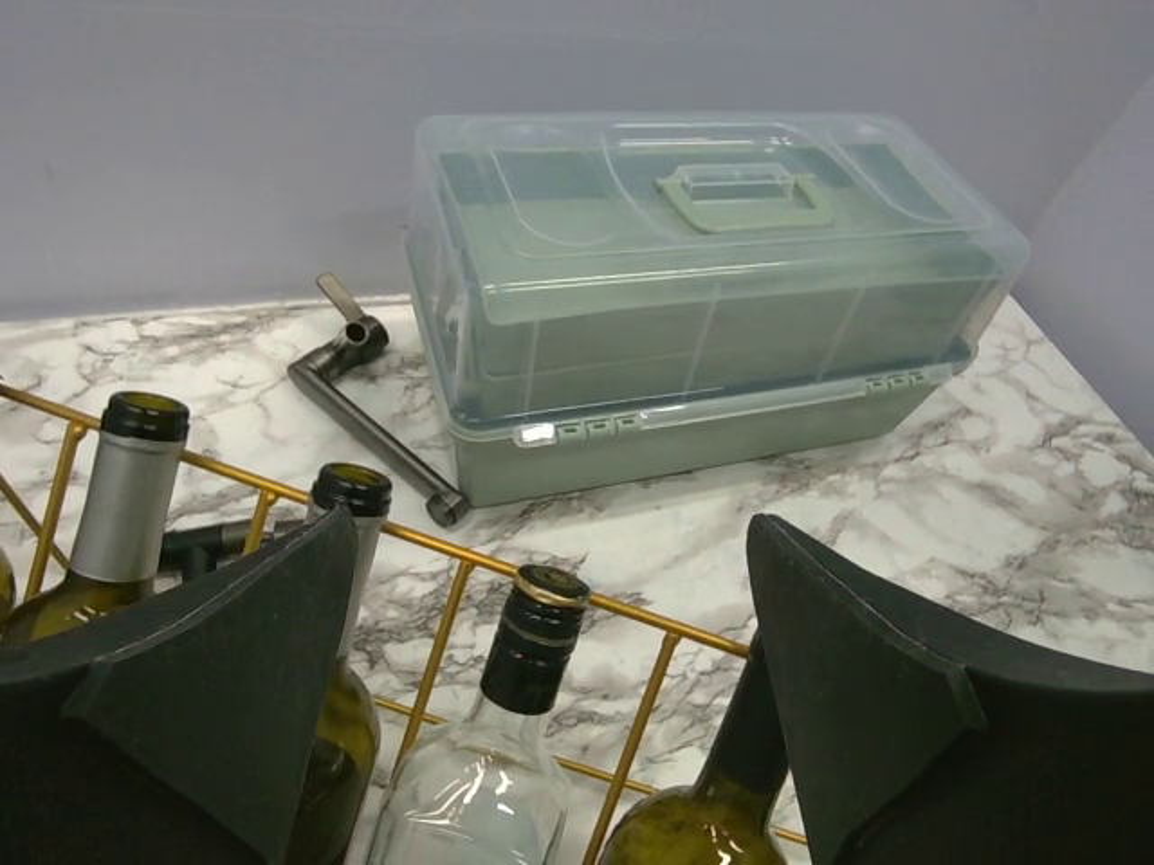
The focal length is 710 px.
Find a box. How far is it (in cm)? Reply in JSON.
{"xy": [655, 296], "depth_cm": 40.7}
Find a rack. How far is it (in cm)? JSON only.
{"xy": [271, 491], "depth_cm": 28.0}
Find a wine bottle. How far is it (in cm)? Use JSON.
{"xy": [478, 793], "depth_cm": 24.7}
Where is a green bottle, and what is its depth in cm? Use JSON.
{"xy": [711, 820], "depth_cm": 24.9}
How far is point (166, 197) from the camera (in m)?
0.54
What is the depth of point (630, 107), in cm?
58.4
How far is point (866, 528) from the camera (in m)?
0.58
